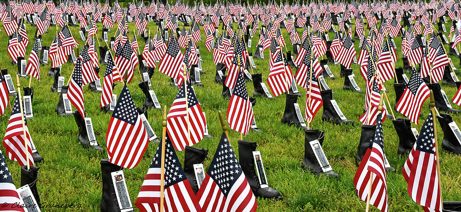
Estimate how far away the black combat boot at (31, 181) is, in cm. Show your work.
Endpoints: (38, 167), (40, 207)
True size: about 37.1 cm
Apparent size = sqrt((40 - 38)^2 + (207 - 167)^2) = 40 px
Focal length: about 430 px
Distance from the camera = focal length * true size / apparent size = 430 * 37.1 / 40 = 398.8 cm
